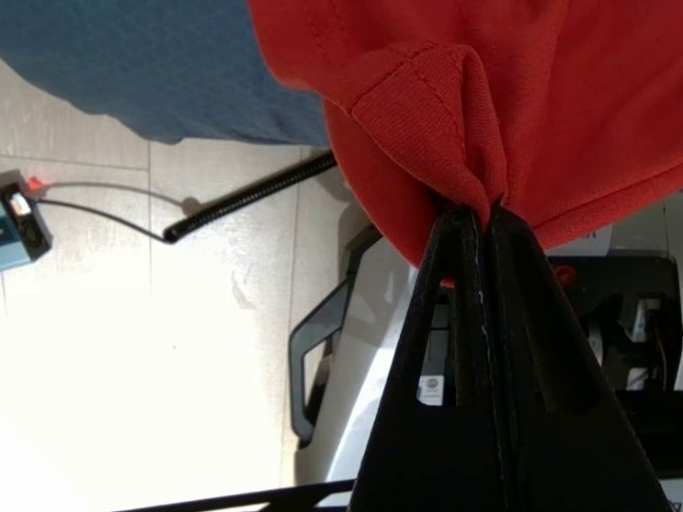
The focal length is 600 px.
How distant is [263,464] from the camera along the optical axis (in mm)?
960

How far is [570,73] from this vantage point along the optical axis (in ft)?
0.544

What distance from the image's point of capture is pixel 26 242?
0.771m

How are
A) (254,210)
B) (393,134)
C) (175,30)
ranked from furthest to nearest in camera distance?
(254,210) > (175,30) > (393,134)

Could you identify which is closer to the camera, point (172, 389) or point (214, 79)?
point (214, 79)

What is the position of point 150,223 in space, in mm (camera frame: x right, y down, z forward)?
(-236, -40, 789)

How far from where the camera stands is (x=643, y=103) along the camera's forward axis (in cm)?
16.0

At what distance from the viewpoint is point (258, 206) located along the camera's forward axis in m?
0.787

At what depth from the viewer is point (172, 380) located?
892 millimetres

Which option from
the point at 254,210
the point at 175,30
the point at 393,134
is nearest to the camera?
the point at 393,134

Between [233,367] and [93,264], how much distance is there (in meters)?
0.230

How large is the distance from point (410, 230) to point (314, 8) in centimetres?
6.4

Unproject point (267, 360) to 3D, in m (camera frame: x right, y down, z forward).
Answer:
(-0.102, 0.149, 0.880)

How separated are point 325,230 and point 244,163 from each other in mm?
135

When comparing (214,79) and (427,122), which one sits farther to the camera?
(214,79)

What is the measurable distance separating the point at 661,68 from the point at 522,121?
51 millimetres

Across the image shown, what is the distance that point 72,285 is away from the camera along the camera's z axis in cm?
82.3

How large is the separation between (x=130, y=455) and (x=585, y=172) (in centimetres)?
94.3

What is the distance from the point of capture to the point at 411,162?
0.129 meters

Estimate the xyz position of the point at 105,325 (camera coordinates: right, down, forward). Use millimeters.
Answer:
(-311, 93, 852)

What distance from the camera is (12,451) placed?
0.957 metres

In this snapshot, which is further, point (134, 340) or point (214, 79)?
point (134, 340)

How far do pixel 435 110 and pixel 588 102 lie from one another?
0.200 feet
